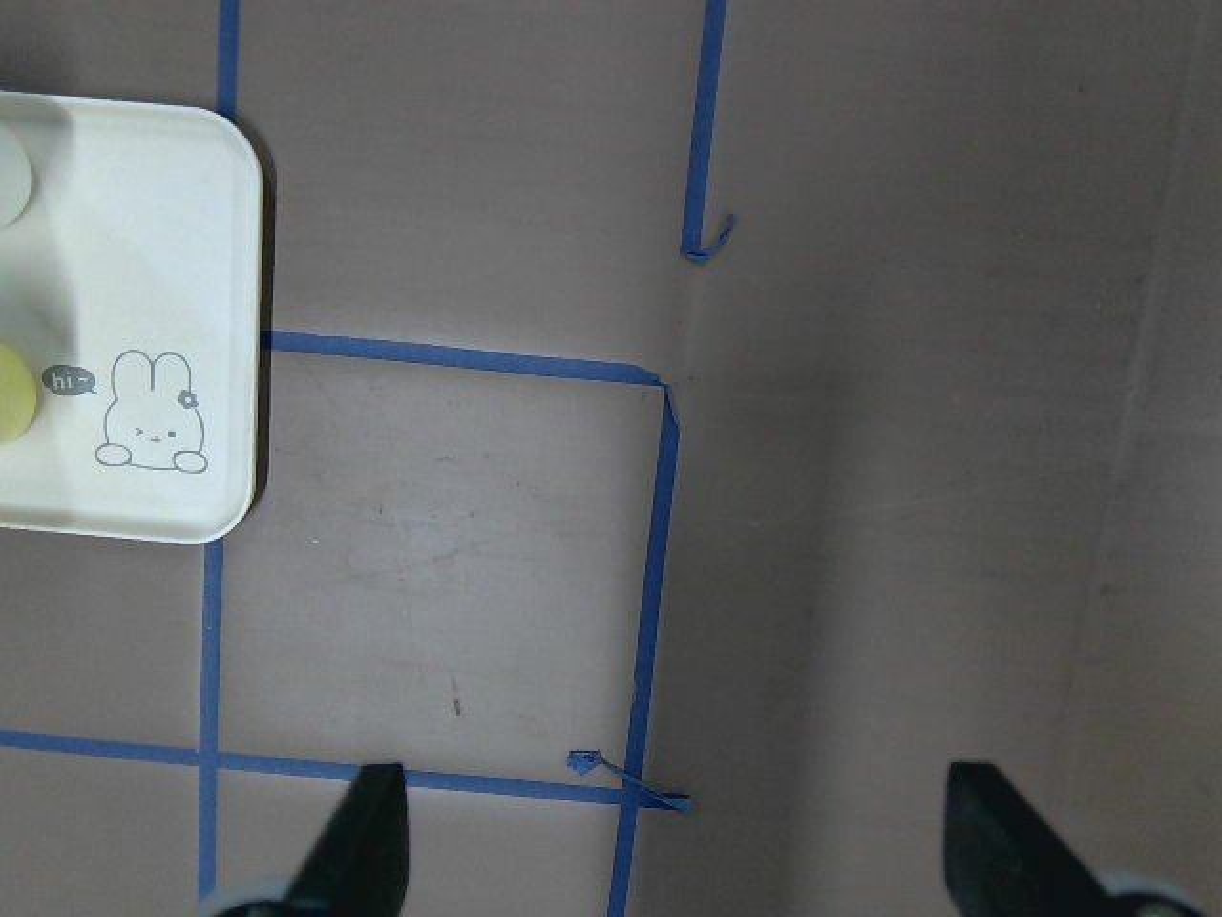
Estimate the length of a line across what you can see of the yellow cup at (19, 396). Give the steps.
Actual size ≈ 4.2 cm
Edge pixels: (19, 356), (19, 436)
Size in the image = 436 − 356 = 80 px
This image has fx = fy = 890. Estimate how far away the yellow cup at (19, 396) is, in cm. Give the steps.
Distance = focal length × actual size / size in the image = 890 × 4.2 / 80 = 46.7 cm
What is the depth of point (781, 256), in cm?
45.5
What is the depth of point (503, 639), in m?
0.490
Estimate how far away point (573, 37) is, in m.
0.439
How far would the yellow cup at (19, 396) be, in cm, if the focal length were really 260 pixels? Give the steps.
Distance = focal length × actual size / size in the image = 260 × 4.2 / 80 = 13.7 cm
